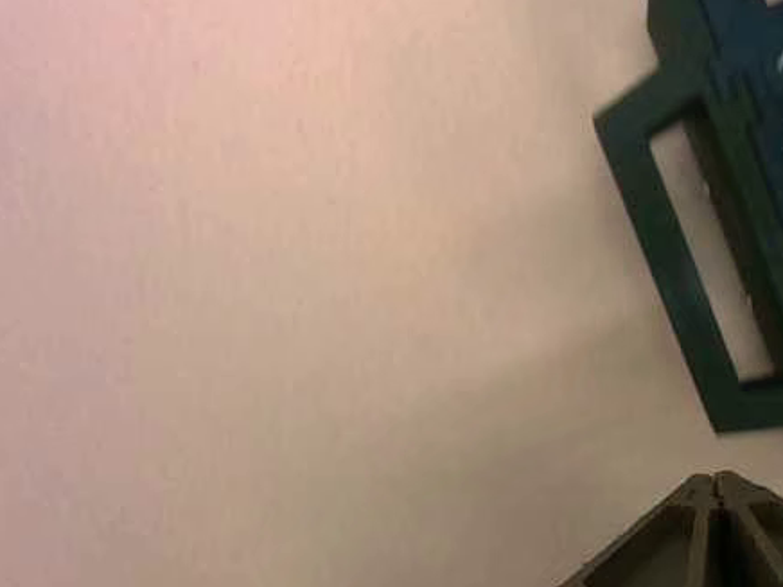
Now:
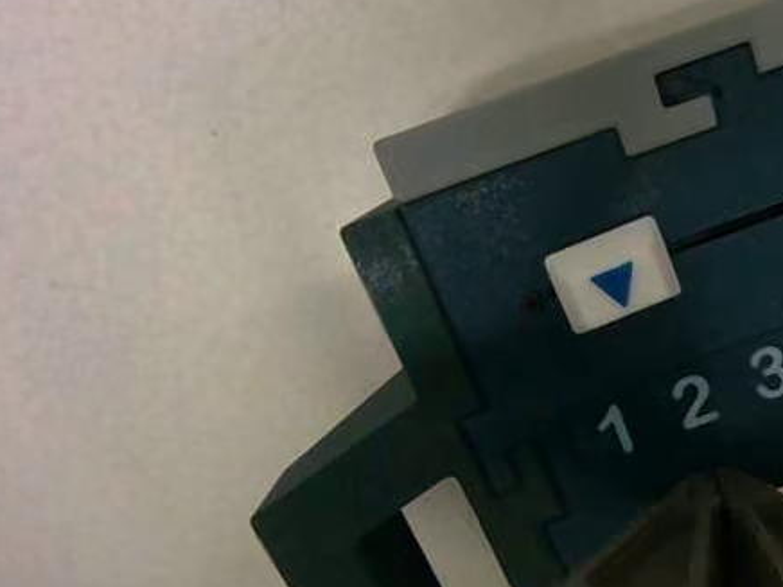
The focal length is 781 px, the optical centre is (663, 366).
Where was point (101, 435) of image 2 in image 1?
[442, 198]
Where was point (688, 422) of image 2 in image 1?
out of view
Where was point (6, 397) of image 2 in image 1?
[391, 172]
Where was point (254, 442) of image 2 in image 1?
[533, 205]
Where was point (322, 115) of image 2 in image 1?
out of view
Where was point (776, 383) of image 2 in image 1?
out of view
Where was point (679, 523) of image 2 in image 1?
on the gripper
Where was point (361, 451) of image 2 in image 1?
[652, 75]
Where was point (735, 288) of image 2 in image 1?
out of view
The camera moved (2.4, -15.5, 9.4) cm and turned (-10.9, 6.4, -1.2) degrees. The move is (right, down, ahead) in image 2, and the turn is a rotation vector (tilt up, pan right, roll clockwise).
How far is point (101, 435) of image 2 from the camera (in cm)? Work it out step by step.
Match in image 1: (442, 198)
Lens distortion: small
Without the rotation = (442, 198) rotated by (10.9, -6.4, 1.2) degrees = (332, 17)
Parallax in y = 17 - 435 = -418 px
Pixels from centre = 17 - 366 = -349 px
Depth = (focal length × move down - pixels from centre × move ahead) / parallax = (781 × (-15.5) - (-349) × 9.4) / (-418) = (-12105.5 - (-3280.6)) / (-418) = -8824.9 / (-418) = 21.1 cm
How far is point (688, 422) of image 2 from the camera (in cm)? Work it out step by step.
Match in image 1: out of view, so can't triangulate
Depth by eye ≈ 14.1 cm
